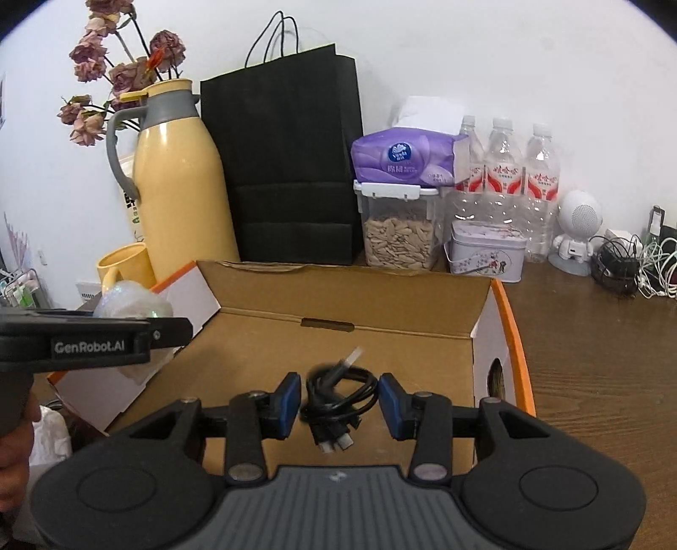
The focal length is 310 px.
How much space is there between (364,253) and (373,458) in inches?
13.56

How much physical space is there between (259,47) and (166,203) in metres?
0.356

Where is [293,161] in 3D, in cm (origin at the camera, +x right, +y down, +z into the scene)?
(-6.8, -20.8, 41.8)

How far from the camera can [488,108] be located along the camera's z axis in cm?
38.2

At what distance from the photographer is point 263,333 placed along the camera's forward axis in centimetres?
32.8

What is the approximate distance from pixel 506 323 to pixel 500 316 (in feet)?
0.056

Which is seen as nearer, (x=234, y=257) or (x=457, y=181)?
(x=457, y=181)

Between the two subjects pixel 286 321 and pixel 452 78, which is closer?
pixel 286 321

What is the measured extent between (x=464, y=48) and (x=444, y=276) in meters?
0.396

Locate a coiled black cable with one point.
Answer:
(338, 402)

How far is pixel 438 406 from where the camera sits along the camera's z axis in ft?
0.286

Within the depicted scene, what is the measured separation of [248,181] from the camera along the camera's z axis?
46.1 cm

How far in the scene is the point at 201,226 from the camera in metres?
0.383

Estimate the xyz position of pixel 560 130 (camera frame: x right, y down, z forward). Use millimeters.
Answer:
(356, -283, 355)

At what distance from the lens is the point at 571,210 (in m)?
0.372

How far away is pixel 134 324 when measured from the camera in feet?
0.399

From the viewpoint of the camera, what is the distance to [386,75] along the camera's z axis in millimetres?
402
